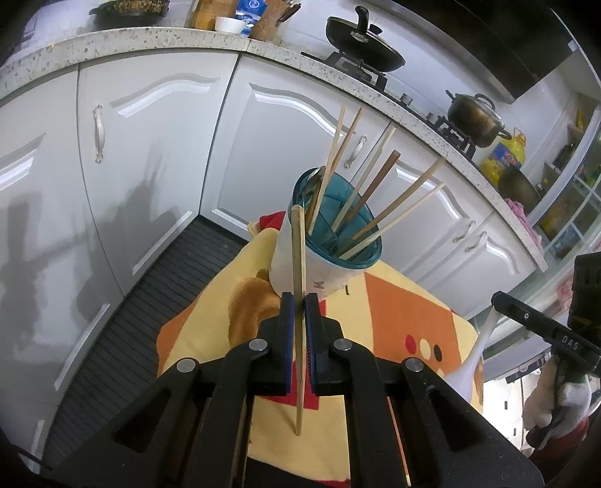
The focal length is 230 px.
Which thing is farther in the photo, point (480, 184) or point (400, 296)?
point (480, 184)

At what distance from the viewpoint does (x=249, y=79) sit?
1.672 ft

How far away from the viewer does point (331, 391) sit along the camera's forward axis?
6.7 cm

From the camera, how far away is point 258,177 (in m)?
0.72

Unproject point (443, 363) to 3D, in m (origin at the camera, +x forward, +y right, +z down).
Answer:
(0.330, 0.274, 0.221)

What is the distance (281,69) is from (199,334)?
2.012 feet

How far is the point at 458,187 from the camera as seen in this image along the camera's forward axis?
54.0cm

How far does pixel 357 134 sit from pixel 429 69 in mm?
716

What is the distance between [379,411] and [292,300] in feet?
0.24

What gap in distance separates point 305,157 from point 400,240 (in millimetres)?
410

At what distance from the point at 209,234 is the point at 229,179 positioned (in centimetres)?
27.6

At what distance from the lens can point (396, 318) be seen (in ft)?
1.18

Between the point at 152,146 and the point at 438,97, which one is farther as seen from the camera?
the point at 438,97

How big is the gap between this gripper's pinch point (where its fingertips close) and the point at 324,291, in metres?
0.14

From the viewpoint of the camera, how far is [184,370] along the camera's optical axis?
0.06 m

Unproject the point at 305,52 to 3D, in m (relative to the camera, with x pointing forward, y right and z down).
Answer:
(0.821, 0.041, -0.927)

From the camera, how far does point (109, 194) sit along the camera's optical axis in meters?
0.34

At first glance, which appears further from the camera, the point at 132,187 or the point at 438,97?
the point at 438,97

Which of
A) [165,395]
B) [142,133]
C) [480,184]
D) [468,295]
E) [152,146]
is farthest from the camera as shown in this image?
[468,295]

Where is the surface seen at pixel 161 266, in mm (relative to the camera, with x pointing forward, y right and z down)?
(730, -491, 76)

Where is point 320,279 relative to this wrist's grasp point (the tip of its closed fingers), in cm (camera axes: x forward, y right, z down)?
(10.9, 2.4, 0.0)

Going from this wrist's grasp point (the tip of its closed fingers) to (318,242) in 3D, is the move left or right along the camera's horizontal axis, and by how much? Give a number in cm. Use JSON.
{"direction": "right", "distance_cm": 2.6}

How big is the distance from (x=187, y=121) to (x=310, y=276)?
507 mm

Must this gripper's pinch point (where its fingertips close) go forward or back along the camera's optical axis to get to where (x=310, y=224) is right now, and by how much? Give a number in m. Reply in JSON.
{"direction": "forward", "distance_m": 0.149}

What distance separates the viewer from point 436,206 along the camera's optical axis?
603 mm

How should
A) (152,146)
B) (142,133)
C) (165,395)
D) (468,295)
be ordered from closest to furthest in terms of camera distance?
(165,395), (142,133), (152,146), (468,295)

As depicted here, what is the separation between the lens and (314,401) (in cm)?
22.1
